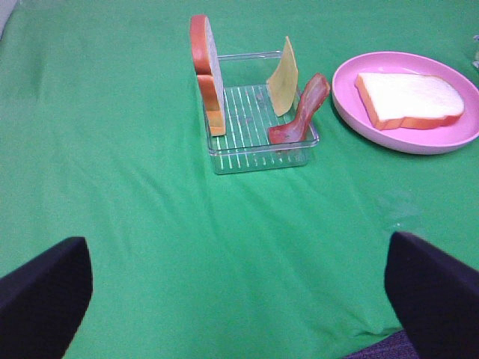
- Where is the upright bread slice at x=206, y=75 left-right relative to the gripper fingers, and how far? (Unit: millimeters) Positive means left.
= +32
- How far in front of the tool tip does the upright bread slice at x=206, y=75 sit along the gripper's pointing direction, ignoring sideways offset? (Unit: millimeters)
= 341
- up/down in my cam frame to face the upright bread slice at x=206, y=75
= up
